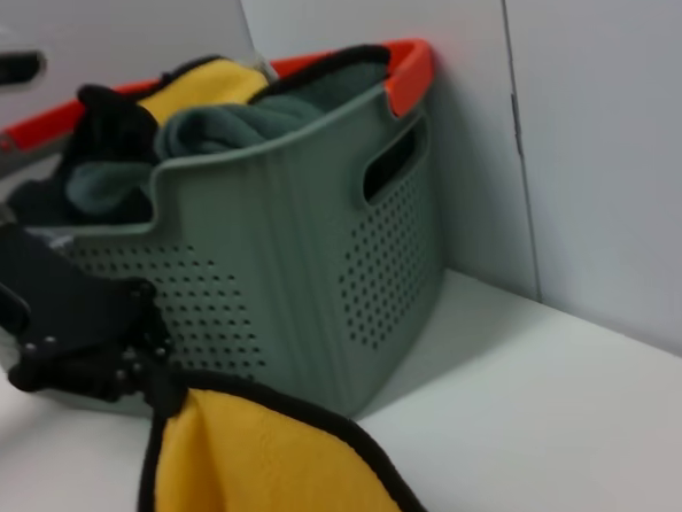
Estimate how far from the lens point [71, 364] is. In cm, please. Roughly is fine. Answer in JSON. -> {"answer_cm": 34}
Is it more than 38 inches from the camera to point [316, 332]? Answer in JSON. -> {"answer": false}
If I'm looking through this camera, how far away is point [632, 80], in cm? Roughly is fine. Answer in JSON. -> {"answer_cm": 40}
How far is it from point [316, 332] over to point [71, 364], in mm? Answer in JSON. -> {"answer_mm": 134}
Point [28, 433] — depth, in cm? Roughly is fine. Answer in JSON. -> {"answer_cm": 52}
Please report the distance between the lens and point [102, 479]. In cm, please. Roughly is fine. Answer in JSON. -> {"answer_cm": 45}
